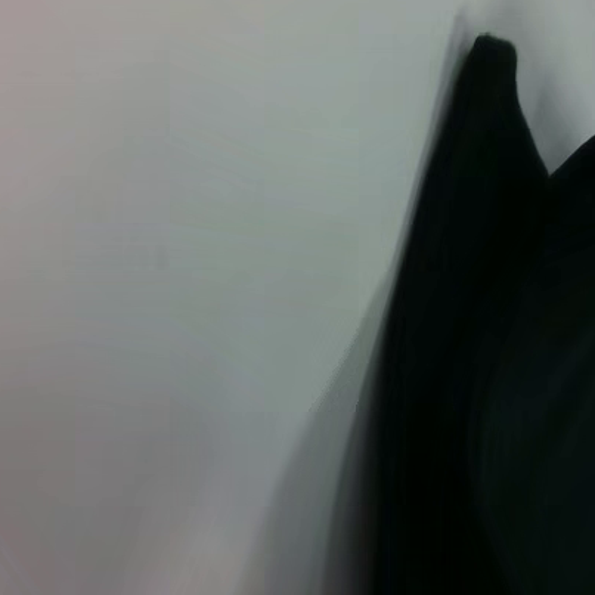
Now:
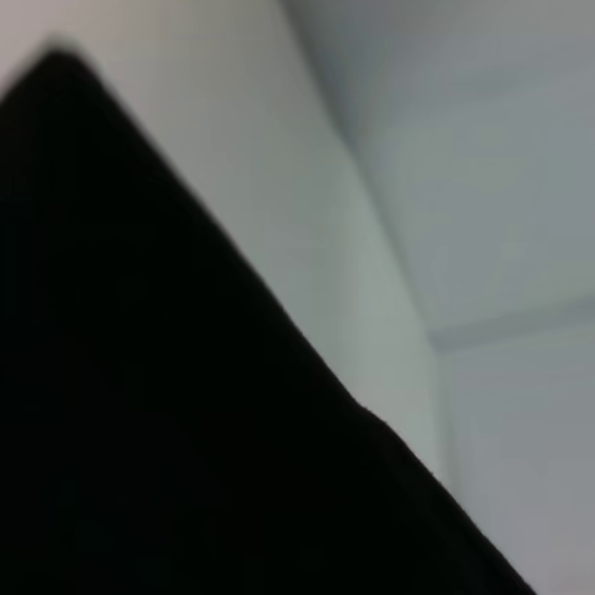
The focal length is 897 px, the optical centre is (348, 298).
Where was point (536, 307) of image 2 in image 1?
out of view
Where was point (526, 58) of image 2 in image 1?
out of view
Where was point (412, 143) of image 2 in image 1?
out of view
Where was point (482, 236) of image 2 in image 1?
out of view
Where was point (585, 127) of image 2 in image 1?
out of view
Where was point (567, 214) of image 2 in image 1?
out of view
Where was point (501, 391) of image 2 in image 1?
out of view
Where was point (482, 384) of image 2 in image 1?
out of view
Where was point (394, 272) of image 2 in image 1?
out of view
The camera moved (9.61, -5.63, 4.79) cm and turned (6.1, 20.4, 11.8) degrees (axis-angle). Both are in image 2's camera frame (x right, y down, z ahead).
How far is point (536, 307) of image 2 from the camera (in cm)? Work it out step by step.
Match in image 1: out of view, so can't triangulate
Depth by eye ~ 112.6 cm
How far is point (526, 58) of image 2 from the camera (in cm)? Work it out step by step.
Match in image 1: out of view, so can't triangulate
Depth by eye ~ 89.4 cm
